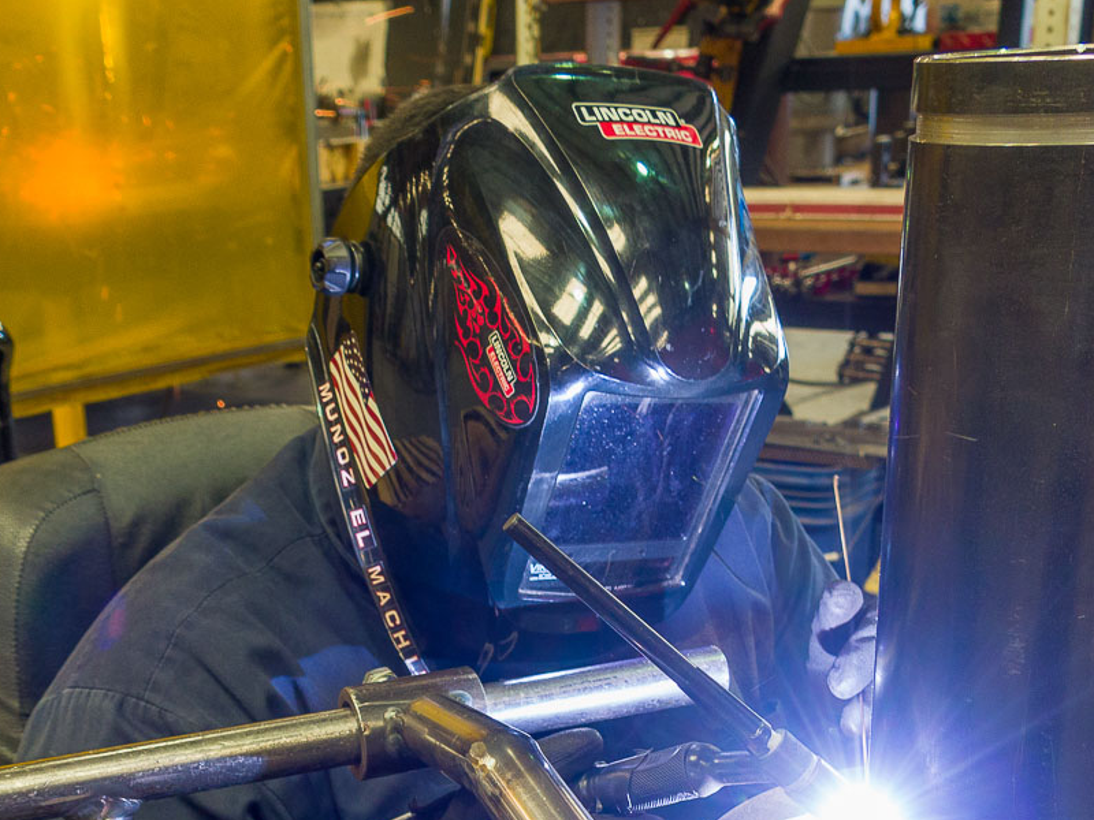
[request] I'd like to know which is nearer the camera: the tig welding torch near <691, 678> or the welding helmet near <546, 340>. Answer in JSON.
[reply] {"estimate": "tig welding torch"}
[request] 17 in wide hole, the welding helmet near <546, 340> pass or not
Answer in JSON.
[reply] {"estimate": true}
